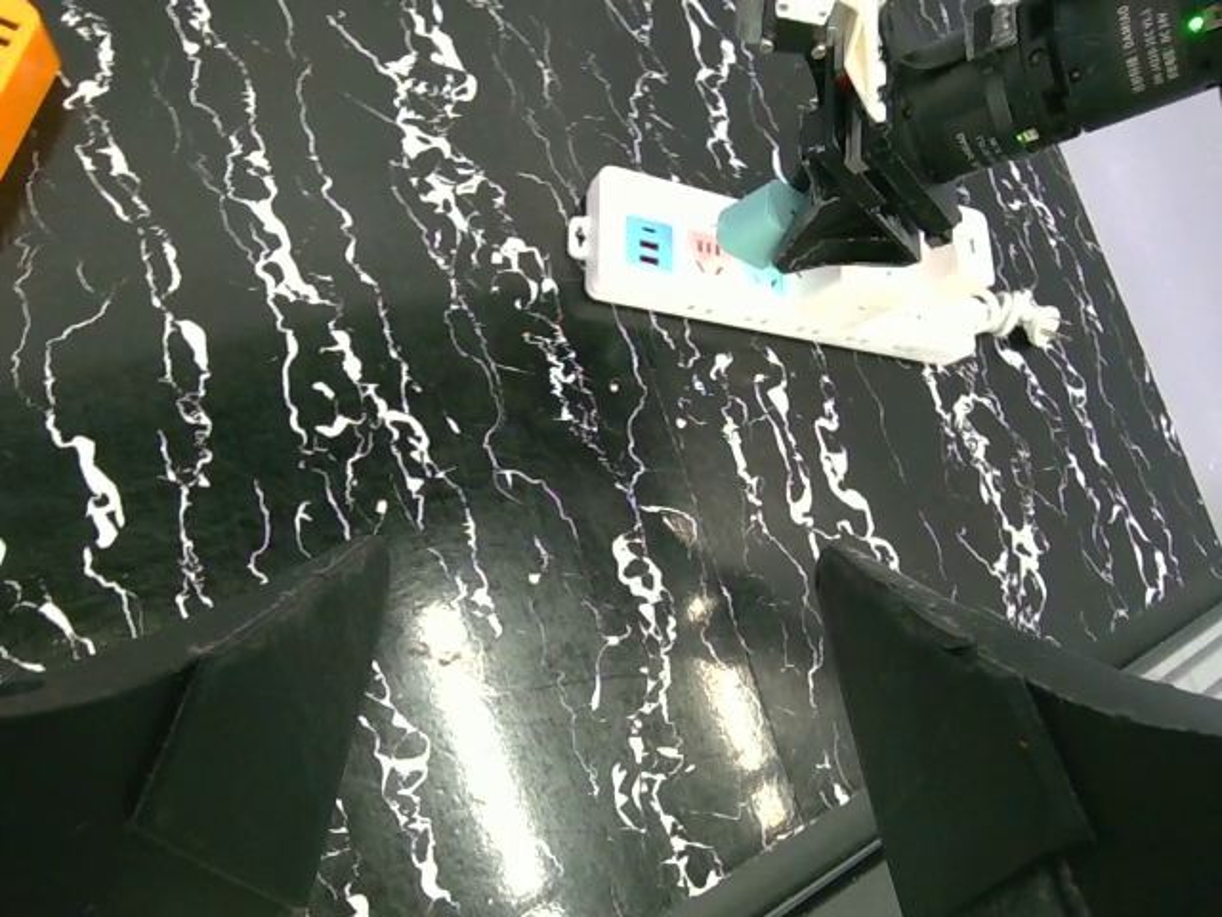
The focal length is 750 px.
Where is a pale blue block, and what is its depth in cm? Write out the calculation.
Pixel: (753, 224)
Endpoints: (737, 257), (775, 180)
Apparent size = √((775 − 737)² + (257 − 180)²) = 86 px
True size ≈ 4.6 cm
Distance from the camera = focal length × true size ÷ apparent size = 750 × 4.6 ÷ 86 = 40.1 cm
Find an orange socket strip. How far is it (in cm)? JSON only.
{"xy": [35, 65], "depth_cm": 34.9}
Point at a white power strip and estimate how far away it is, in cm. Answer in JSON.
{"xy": [652, 253], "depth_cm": 45.1}
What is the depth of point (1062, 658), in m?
0.090
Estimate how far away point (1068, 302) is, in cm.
65.6
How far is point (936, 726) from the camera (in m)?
0.098
